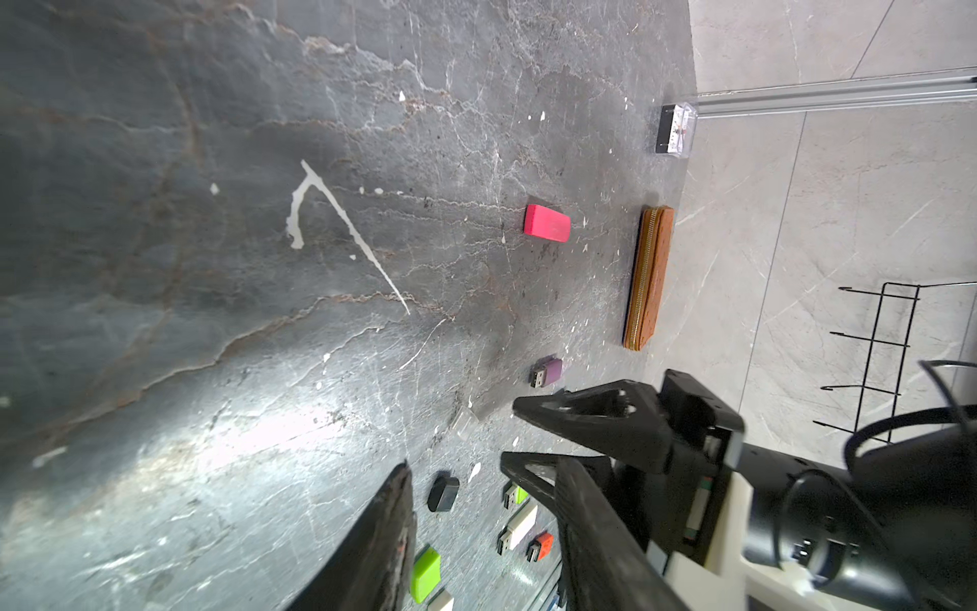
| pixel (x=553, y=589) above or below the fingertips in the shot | below |
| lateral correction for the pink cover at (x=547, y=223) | right |
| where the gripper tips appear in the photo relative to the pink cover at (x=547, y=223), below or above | below |
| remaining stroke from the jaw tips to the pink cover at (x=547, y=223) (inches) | 6 |
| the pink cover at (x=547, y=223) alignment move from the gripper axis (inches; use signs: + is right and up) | (2, 1) |
